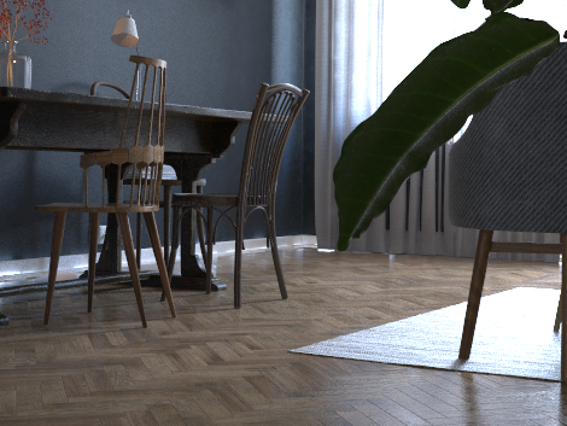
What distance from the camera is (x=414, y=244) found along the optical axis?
6.48 meters

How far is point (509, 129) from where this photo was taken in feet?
8.48

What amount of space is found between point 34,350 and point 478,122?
1331mm

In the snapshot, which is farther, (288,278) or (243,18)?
(243,18)

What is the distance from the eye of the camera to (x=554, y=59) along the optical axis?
8.16ft

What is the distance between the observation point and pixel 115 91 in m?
5.42

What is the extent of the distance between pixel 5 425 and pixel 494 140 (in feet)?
4.31

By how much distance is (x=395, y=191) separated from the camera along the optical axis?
626 mm

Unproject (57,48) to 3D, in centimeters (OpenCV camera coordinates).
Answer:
(-106, -77, 505)

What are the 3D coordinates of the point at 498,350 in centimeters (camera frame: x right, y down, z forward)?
(60, 38, 297)

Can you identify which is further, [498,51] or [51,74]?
[51,74]

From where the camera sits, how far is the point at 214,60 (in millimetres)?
6155

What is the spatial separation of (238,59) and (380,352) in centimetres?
373

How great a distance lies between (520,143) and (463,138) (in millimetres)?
197

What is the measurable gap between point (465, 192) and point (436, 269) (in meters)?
2.81

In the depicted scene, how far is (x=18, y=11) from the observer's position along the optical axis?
4830 millimetres

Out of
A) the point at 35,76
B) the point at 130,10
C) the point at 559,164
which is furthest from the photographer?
the point at 130,10

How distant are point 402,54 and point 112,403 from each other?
455cm

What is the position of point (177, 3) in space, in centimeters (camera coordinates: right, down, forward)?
(-58, -115, 584)

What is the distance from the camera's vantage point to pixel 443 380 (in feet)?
8.37

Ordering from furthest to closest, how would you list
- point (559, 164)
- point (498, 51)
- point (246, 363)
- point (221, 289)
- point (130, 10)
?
point (130, 10) > point (221, 289) > point (246, 363) > point (559, 164) > point (498, 51)

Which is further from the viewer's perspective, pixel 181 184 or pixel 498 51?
pixel 181 184

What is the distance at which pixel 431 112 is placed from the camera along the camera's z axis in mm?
573
